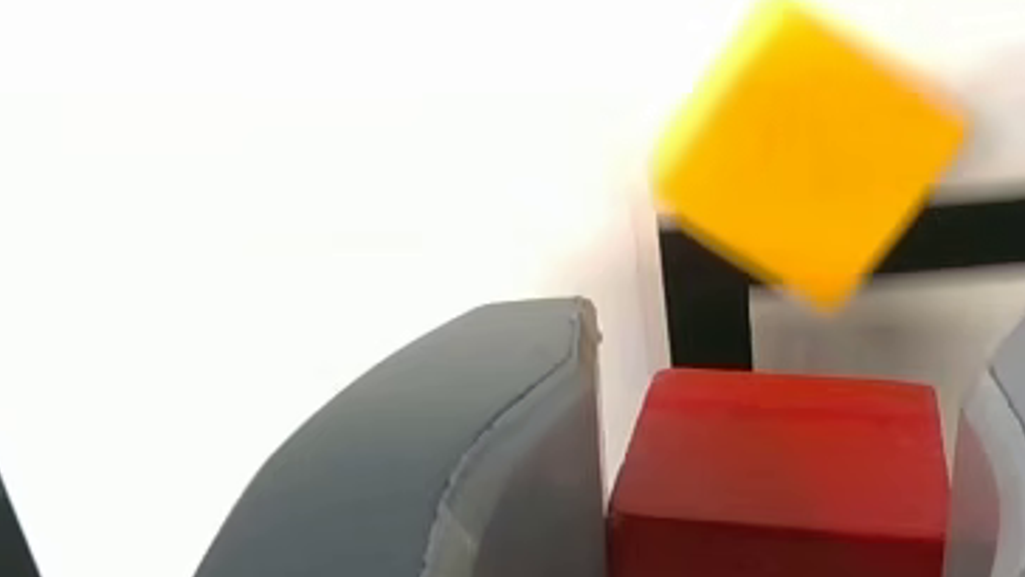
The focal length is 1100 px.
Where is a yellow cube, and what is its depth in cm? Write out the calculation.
Position in the image: (806, 153)
Edges: (735, 259), (872, 53)
Size in the image = √((872 − 735)² + (259 − 53)²) = 247 px
Physical size ≈ 4.1 cm
Distance = focal length × physical size ÷ size in the image = 1100 × 4.1 ÷ 247 = 18.3 cm
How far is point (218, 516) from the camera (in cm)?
27.4
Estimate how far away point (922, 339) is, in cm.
24.0
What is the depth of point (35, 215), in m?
0.24
